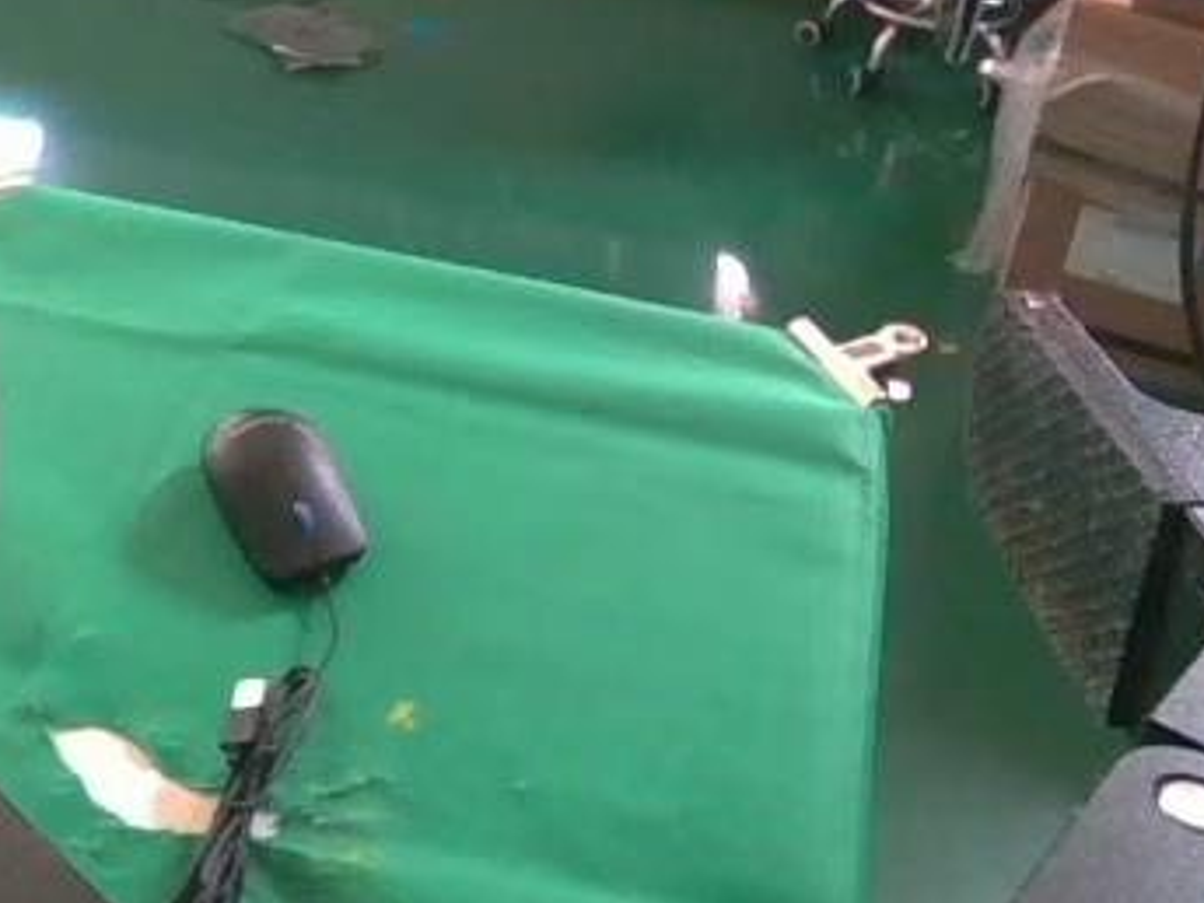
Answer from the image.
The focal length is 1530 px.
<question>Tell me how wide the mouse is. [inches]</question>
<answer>2.3</answer>
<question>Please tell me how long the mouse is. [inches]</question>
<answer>3.7</answer>
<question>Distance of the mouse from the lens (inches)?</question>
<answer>27.7</answer>
